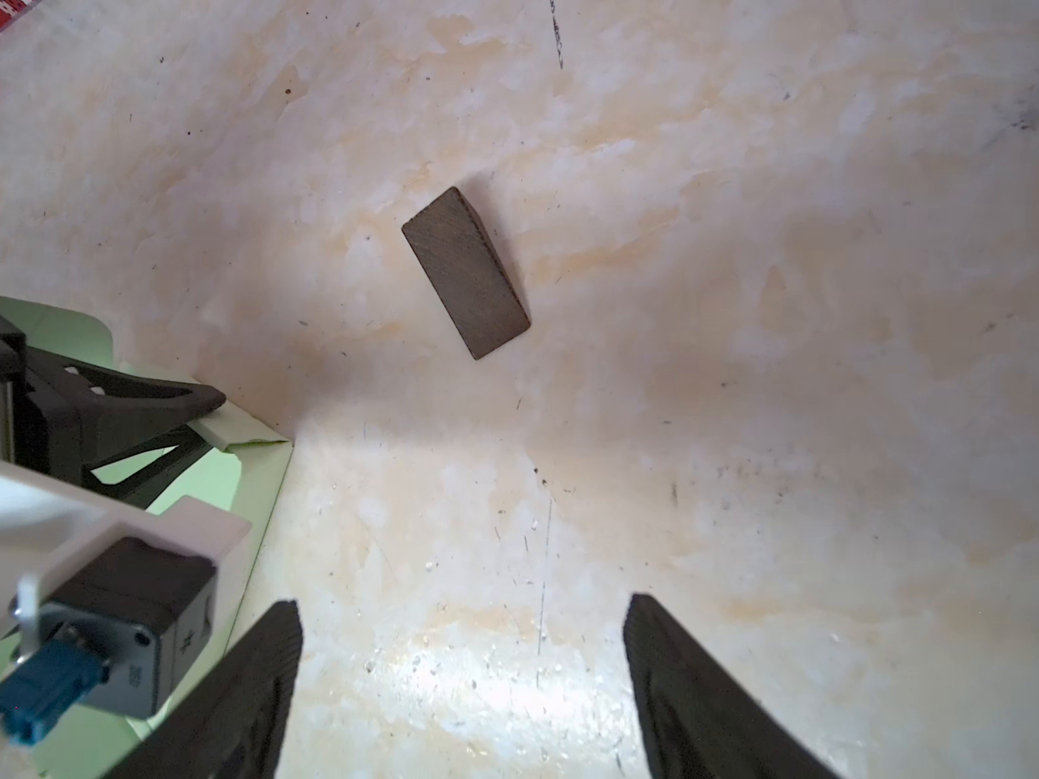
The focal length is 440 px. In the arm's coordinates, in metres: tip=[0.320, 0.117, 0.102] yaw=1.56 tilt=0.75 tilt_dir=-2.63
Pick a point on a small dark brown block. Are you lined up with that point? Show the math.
Small dark brown block: at (447, 236)
Going straight down, the gripper lands at: (549, 547)
Offset right in the picture ≈ -0.034 m
Offset up in the picture ≈ 0.123 m
Picture right, in the arm's axes = (cos(yaw), sin(yaw)) = (cos(1.56), sin(1.56)) = (0.011, 1.000)
Picture up, in the arm's axes = (-sin(yaw), cos(yaw)) = (-1.000, 0.011)
Move = offset right × picture right + offset up × picture up = -0.034 × (0.011, 1.000) + 0.123 × (-1.000, 0.011) = (-0.123, -0.033) m
Goal = tip + move = (0.320, 0.117) + (-0.123, -0.033) = (0.197, 0.084) m
Length of the move = √((-0.123)² + (-0.033)²) = 0.127 m
Lined up (within 0.02 m)? 0.127 ≥ 0.02, so no
